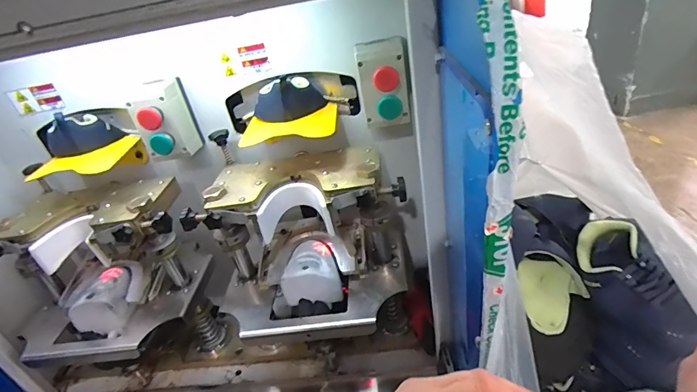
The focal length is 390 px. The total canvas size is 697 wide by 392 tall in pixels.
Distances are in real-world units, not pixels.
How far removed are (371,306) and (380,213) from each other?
5.55 inches

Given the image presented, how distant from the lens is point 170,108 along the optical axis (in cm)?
64.6

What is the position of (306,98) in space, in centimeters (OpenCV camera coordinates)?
(-6.8, -15.8, 63.0)

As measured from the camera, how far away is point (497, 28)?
19.7 cm

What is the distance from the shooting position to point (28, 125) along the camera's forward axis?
0.723 m

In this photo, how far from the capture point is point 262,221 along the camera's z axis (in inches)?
23.40

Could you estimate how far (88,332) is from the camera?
2.206ft

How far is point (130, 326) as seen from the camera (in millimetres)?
678

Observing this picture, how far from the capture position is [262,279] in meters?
0.670

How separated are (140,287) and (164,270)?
48 mm

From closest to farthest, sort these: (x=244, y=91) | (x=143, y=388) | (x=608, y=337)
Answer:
1. (x=608, y=337)
2. (x=244, y=91)
3. (x=143, y=388)

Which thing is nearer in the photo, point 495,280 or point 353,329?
point 495,280

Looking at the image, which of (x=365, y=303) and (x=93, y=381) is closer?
(x=365, y=303)

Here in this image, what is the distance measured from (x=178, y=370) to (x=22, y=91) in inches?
23.31

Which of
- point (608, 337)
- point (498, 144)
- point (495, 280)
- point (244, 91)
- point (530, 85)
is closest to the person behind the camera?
point (498, 144)

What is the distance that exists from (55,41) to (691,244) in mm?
634

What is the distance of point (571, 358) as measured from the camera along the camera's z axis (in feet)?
1.612

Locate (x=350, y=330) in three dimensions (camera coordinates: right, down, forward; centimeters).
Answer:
(0.3, 19.9, 57.4)

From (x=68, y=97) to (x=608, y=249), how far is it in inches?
37.38

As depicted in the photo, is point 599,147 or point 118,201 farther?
point 118,201

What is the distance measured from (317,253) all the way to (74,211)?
1.438 feet

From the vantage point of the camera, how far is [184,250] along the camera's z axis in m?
0.809

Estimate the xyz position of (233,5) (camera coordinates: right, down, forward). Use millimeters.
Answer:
(-113, -187, 381)
